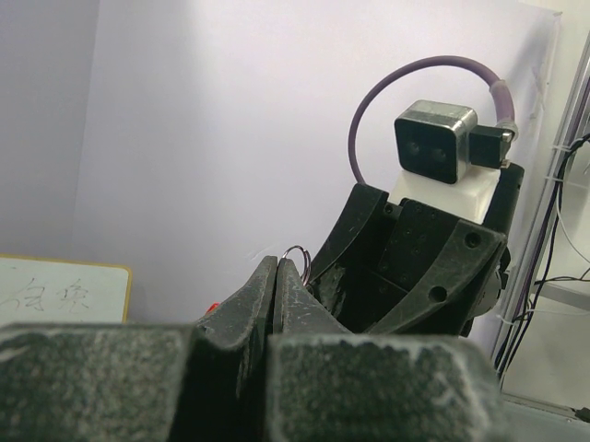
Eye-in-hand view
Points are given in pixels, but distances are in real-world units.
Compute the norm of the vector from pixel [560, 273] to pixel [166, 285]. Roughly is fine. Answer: Around 85 cm.
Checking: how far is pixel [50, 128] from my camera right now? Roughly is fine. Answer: Around 76 cm.
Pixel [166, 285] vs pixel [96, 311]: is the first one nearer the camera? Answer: Nope.
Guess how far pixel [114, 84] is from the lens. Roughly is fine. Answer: Around 82 cm.
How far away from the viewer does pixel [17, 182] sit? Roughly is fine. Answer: Around 71 cm.
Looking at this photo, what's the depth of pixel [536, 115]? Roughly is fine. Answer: Around 72 cm.
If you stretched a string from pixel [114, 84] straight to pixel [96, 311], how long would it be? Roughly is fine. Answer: Around 51 cm.
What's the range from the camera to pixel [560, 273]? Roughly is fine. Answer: Around 72 cm.
